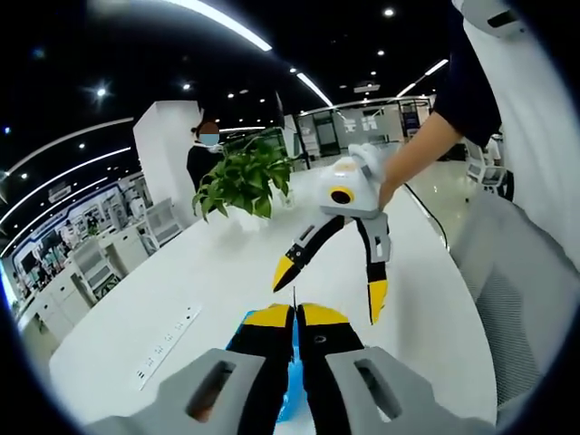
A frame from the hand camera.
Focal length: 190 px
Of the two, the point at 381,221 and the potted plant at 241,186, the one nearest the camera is the point at 381,221.
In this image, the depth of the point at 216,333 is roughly 309 millimetres.
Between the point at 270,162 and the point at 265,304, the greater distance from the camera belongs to the point at 270,162.
